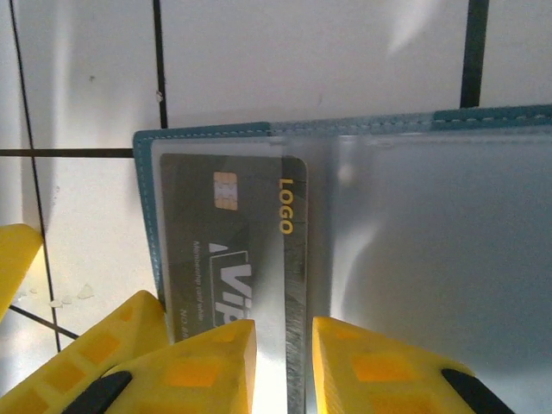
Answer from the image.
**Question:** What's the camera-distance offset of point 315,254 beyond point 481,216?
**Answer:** About 21 mm

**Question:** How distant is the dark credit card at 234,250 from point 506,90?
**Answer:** About 81 mm

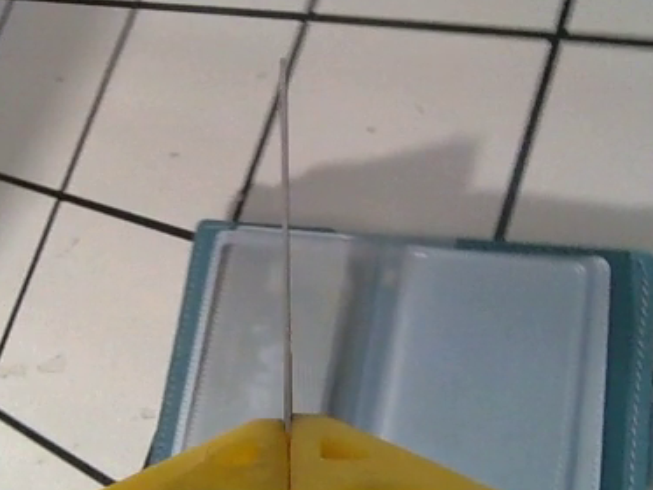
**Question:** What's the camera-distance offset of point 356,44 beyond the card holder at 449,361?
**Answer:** About 51 mm

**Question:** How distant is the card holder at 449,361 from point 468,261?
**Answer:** About 31 mm

